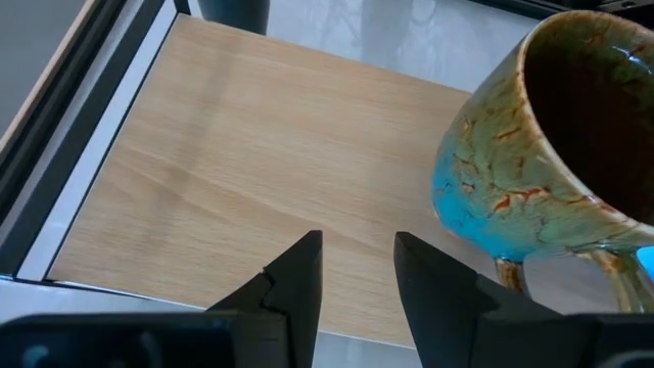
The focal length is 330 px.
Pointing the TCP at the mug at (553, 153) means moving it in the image up.
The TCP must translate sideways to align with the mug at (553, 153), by 5.4cm to the right.
